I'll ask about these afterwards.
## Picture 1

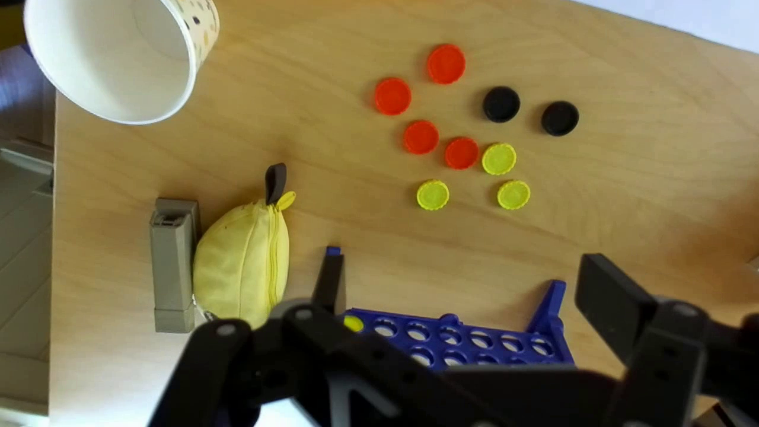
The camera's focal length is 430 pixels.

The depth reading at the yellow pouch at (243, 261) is 0.42 meters.
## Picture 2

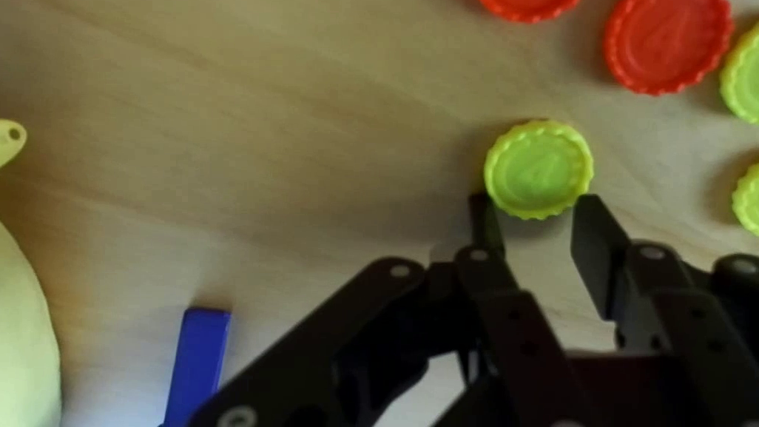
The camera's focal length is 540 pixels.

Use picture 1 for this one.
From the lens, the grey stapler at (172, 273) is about 0.42 meters away.
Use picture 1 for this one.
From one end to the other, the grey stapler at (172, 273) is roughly 0.13 meters.
